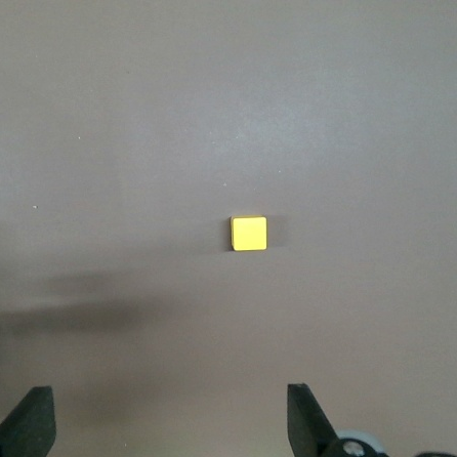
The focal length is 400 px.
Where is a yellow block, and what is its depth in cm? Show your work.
Pixel: (248, 230)
Endpoints: (232, 233), (266, 233)
Apparent size = 266 − 232 = 34 px
True size ≈ 5.3 cm
Distance = focal length × true size / apparent size = 400 × 5.3 / 34 = 62.4 cm
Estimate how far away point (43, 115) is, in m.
0.63
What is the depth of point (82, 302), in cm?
68.0
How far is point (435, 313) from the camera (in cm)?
66.9
